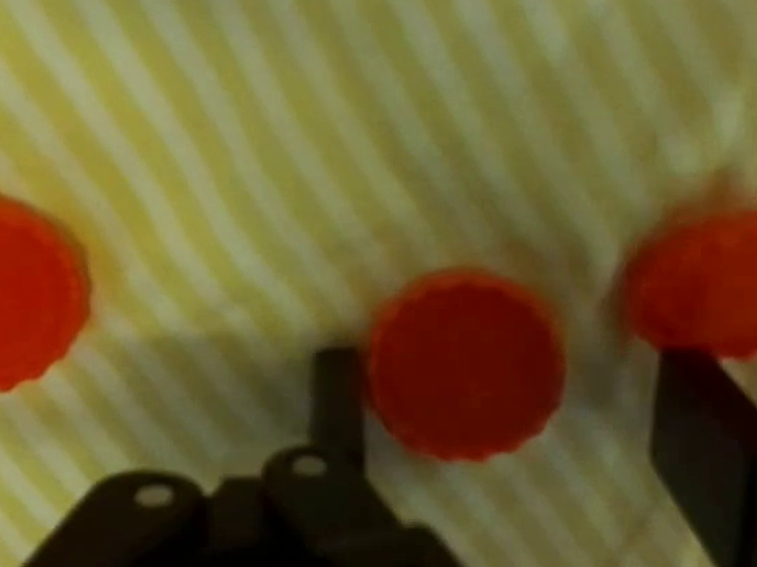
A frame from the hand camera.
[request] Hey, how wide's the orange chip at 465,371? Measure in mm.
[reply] That'd be about 32 millimeters.
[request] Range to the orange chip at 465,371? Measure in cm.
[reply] That's 15.9 centimeters.
